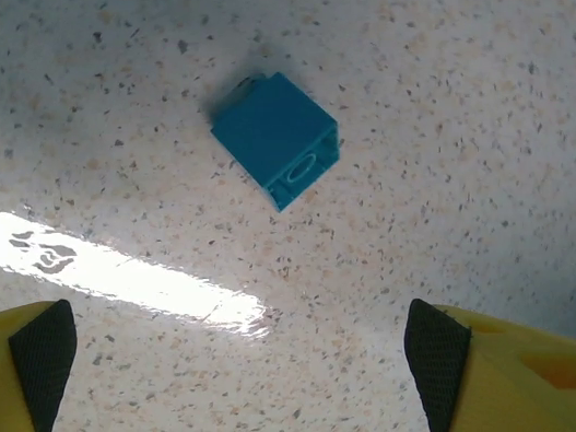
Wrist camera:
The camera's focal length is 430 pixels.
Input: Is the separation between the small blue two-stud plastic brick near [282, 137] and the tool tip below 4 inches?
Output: Yes
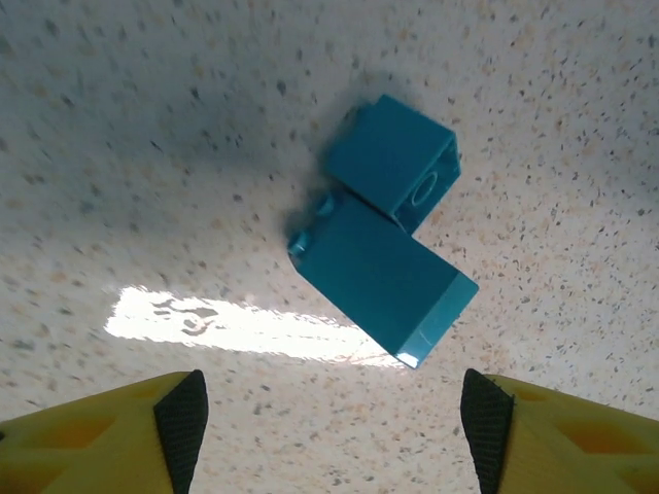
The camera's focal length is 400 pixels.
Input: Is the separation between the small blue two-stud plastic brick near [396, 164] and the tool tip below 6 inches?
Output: Yes
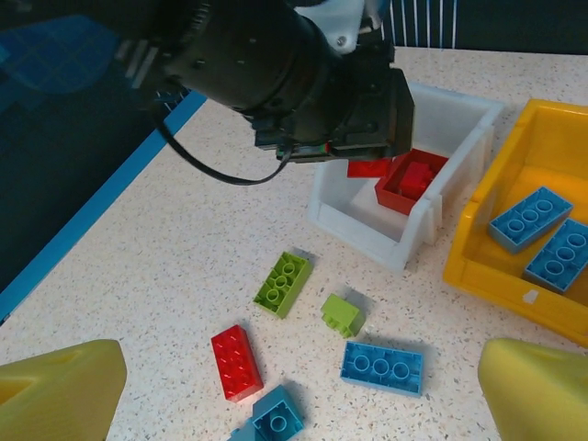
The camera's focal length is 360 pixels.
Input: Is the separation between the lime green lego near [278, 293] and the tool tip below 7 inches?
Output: No
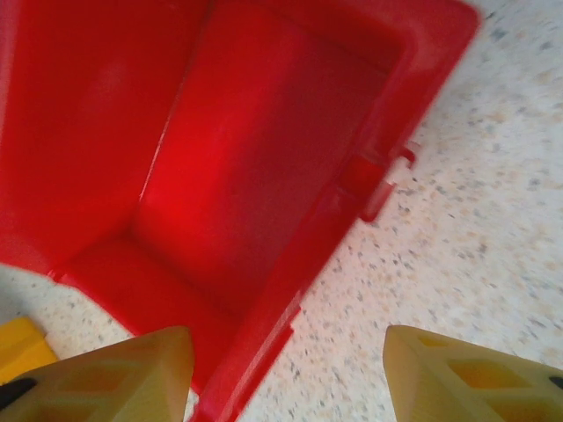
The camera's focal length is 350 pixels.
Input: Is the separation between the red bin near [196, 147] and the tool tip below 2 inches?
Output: No
